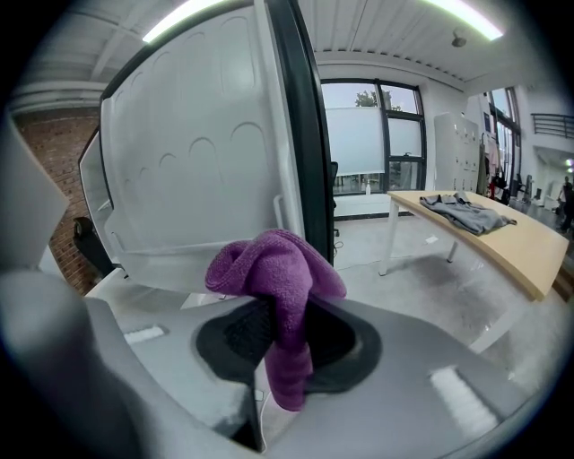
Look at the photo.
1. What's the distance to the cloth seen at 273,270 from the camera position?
Close to 7 cm.
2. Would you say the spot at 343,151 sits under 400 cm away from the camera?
yes
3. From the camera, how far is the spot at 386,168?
Roughly 203 cm.
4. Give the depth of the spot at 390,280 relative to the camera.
Roughly 102 cm.
